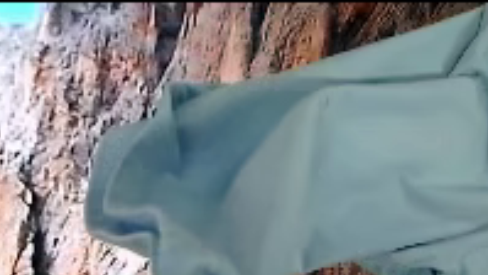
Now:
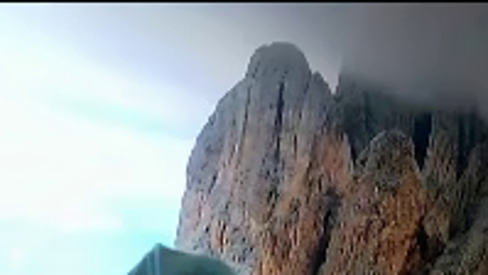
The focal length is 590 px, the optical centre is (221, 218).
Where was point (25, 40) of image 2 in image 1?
out of view
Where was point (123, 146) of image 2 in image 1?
out of view
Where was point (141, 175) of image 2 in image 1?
out of view
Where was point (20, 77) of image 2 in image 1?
out of view
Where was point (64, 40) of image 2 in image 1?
out of view
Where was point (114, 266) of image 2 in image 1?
out of view
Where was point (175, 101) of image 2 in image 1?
out of view
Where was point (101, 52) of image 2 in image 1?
out of view
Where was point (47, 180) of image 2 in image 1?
out of view
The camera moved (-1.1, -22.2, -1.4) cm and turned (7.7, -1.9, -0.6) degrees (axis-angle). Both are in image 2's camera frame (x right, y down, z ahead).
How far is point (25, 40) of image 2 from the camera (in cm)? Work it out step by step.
Match in image 1: out of view, so can't triangulate
Estimated depth ≈ 38.3 cm
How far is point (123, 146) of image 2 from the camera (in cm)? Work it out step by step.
Match in image 1: out of view, so can't triangulate
Estimated depth ≈ 40.4 cm
